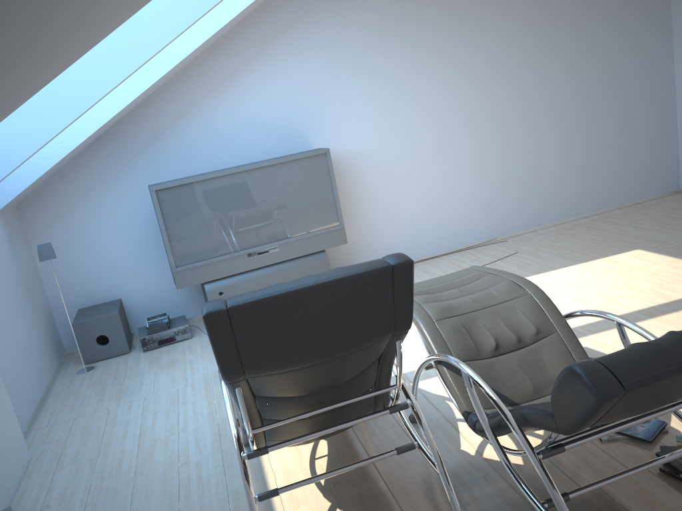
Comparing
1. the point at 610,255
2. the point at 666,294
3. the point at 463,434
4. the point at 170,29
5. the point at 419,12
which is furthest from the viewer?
the point at 419,12

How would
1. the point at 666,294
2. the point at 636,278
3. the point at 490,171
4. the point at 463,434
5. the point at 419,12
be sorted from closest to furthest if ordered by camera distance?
the point at 463,434 < the point at 666,294 < the point at 636,278 < the point at 419,12 < the point at 490,171

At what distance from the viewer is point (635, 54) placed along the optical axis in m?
6.78

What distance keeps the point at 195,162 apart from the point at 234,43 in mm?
1190

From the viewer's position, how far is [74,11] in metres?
1.73

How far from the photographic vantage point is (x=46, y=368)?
5.03 m

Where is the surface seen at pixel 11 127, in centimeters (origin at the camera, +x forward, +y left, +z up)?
(342, 191, 74)

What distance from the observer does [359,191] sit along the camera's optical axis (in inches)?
245

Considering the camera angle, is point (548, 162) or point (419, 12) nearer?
point (419, 12)

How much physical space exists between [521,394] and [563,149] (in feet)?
15.6

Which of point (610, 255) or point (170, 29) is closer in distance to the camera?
point (170, 29)

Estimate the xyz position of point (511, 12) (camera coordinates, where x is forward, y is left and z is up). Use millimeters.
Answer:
(6291, -1819, 2593)

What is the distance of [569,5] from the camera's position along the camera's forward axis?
645cm

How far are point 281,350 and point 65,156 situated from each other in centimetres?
363

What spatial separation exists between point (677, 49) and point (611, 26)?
2.98 feet

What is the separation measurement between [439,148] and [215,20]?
2.68 m

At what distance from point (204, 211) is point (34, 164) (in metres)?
1.40

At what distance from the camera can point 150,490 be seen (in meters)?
3.21

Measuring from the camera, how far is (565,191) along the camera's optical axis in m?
6.87

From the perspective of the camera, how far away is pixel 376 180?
6.24m

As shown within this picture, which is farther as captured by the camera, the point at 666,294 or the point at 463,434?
the point at 666,294

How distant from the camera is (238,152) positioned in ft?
19.0

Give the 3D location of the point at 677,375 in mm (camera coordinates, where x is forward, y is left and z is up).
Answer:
(1660, -946, -338)
